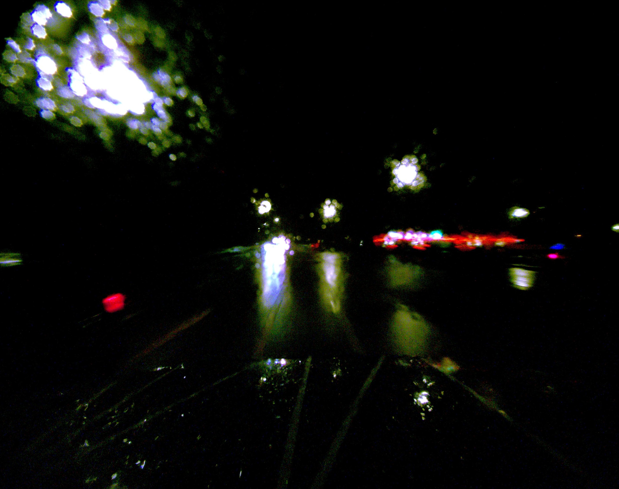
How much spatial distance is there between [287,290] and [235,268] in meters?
8.80

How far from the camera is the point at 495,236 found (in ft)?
53.1

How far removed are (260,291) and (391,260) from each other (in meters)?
15.4

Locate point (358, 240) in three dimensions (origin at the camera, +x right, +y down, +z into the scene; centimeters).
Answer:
(904, -125, 4080)

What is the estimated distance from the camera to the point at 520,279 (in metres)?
9.78

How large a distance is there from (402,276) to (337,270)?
3902 mm

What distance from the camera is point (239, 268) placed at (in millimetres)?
15306

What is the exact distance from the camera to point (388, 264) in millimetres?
16906

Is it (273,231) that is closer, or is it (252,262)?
(252,262)

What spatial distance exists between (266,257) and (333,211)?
25.4 m

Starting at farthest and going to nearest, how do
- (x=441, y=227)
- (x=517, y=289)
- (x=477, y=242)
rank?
(x=477, y=242) > (x=441, y=227) > (x=517, y=289)

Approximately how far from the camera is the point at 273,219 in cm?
6630

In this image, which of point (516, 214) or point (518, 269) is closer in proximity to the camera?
point (518, 269)

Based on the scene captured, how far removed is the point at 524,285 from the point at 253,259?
20.3 metres

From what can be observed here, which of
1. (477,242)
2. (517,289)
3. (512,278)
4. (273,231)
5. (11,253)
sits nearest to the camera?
(517,289)

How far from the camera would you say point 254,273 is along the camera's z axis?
510 inches

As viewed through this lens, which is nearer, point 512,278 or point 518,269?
point 512,278

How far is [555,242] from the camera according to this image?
159 feet

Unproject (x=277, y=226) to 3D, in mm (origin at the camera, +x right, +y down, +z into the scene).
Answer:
(-9414, -5700, 60996)

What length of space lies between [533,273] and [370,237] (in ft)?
87.2

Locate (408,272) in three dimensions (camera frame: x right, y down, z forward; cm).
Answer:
(558, 146, 1239)

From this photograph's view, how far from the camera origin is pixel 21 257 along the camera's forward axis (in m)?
13.9

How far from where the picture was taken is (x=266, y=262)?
794 inches
